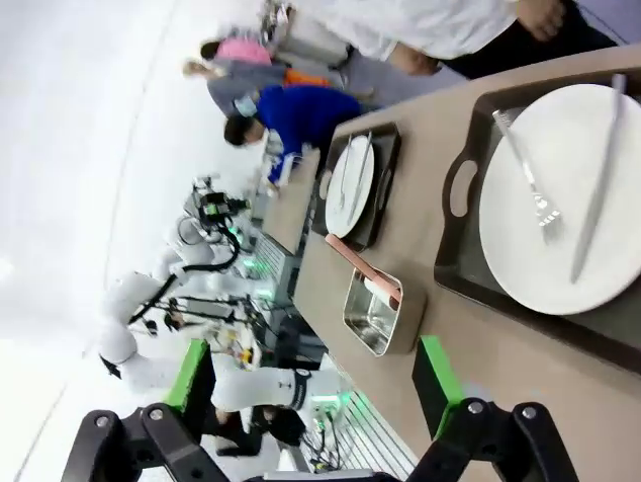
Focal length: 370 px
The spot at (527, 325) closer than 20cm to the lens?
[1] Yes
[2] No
2
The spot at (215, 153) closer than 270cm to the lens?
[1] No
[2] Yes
1
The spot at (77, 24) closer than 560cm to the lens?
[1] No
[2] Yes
2
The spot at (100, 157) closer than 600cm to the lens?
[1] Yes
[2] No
1
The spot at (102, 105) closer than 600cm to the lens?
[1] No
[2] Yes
2
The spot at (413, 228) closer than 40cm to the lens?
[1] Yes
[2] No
2
